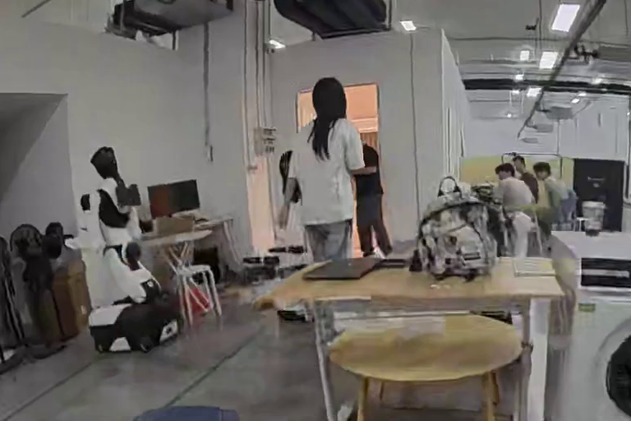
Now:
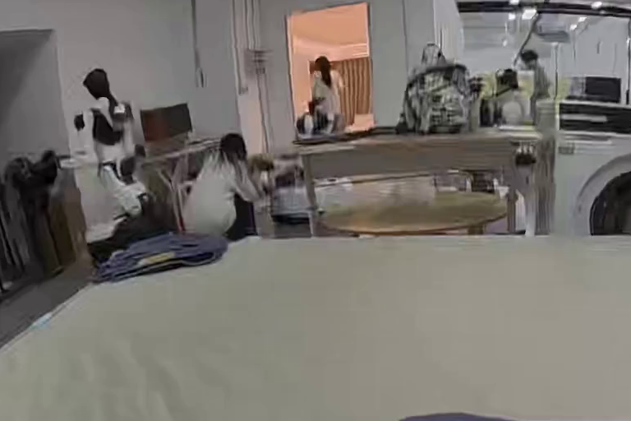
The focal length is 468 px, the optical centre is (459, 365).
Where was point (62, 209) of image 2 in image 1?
[67, 285]
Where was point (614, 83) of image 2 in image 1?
[618, 166]
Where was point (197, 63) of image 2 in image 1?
[207, 138]
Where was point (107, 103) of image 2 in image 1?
[114, 183]
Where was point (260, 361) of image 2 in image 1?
out of view
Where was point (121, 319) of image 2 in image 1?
out of view
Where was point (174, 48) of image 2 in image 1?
[184, 121]
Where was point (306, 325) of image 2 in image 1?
out of view
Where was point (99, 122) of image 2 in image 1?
[105, 204]
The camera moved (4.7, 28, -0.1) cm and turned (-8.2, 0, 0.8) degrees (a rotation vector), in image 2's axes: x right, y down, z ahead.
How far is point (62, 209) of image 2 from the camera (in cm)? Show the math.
Same point in image 1: (67, 285)
Lens distortion: too large to triangulate
Estimated depth ≈ 318.9 cm
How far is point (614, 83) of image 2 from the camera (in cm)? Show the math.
Same point in image 1: (618, 166)
Lens distortion: too large to triangulate
Estimated depth ≈ 657.9 cm
